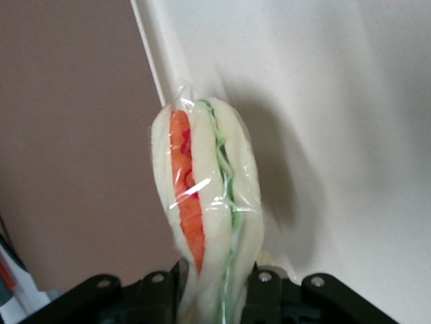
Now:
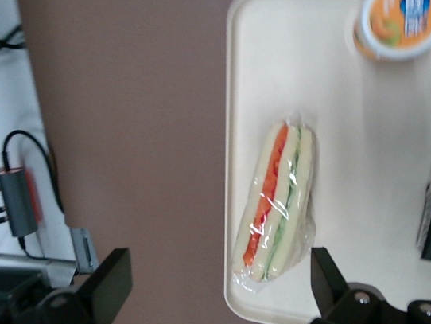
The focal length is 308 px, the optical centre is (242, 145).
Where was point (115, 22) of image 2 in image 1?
[10, 28]
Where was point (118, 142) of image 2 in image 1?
[63, 183]
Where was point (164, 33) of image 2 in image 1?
[68, 26]
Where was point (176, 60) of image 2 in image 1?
[94, 61]
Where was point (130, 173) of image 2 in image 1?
[88, 219]
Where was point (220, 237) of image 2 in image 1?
hidden
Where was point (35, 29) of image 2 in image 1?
out of view
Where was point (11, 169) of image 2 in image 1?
out of view
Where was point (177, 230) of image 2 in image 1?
hidden
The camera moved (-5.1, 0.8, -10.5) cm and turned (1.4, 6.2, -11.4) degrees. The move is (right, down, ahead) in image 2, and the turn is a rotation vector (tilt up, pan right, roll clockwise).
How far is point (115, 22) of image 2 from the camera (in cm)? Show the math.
Same point in image 1: (10, 28)
Lens distortion: small
Without the rotation = (10, 28) rotated by (-1.4, -6.2, 11.4) degrees = (-13, -24)
Shift in x = -13 - 115 = -128 px
Pixels from centre = -13 - 242 = -255 px
Depth = (focal length * move right - pixels from centre * move ahead) / shift = (308 * (-5.1) - (-255) * (-10.5)) / (-128) = (-1570.8 - 2677.5) / (-128) = -4248.3 / (-128) = 33.2 cm
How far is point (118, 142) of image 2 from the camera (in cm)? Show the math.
Same point in image 1: (63, 183)
Lens distortion: small
Without the rotation = (63, 183) rotated by (-1.4, -6.2, 11.4) degrees = (10, 151)
Shift in x = 10 - 118 = -108 px
Pixels from centre = 10 - 242 = -232 px
Depth = (focal length * move right - pixels from centre * move ahead) / shift = (308 * (-5.1) - (-232) * (-10.5)) / (-108) = (-1570.8 - 2436) / (-108) = -4006.8 / (-108) = 37.1 cm
